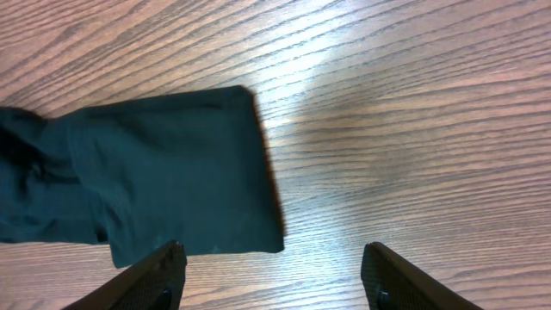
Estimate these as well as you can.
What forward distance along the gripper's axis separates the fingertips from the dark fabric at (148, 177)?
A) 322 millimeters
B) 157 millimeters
B) 157 millimeters

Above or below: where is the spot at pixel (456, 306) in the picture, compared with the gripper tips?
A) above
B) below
B) below

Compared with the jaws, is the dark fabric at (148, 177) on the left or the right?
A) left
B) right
A) left

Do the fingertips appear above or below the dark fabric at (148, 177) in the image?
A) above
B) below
B) below

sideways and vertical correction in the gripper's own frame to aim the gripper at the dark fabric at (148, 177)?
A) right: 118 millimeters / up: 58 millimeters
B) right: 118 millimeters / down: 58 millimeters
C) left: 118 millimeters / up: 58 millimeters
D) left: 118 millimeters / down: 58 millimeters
D) left: 118 millimeters / down: 58 millimeters

